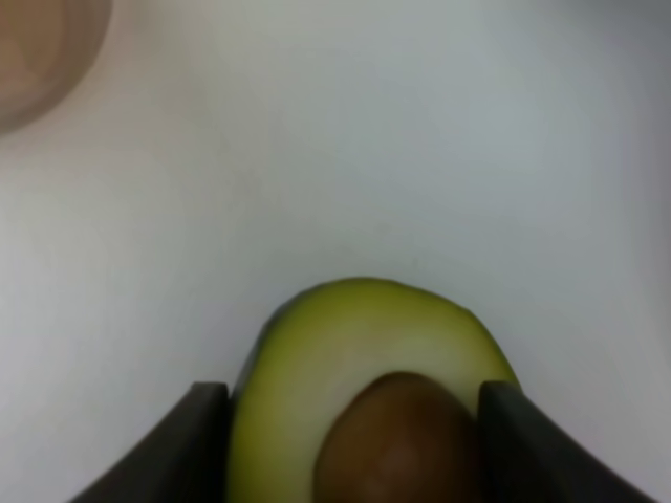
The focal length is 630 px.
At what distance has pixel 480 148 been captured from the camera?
156mm

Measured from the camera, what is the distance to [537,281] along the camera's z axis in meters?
0.160

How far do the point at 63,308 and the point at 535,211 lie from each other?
0.368ft

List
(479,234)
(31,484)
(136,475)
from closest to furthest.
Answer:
(136,475)
(31,484)
(479,234)

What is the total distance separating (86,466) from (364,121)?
3.80 inches

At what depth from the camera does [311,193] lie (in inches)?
5.70

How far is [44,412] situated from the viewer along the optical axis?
0.130m

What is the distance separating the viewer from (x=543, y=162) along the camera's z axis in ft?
0.526

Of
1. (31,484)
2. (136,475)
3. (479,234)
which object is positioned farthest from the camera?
(479,234)

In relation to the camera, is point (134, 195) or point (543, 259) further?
point (543, 259)

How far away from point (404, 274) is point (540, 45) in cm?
6.8

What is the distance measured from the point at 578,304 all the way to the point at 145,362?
0.350 feet

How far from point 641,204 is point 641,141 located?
17mm

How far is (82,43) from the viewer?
0.131 meters

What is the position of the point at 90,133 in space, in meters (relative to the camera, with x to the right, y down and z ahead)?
(-0.051, -0.026, 0.133)

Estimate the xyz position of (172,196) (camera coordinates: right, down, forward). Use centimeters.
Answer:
(-3.5, -1.3, 13.7)

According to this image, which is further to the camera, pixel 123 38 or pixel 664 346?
pixel 664 346

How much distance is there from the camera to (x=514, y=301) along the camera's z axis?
0.158 meters

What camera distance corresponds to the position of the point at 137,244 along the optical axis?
0.443 ft

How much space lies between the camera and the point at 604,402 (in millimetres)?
165

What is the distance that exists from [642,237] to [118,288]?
0.131 m

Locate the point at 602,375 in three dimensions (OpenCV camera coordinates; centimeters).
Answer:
(6.9, 3.1, 16.5)

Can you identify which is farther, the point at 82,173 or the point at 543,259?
the point at 543,259
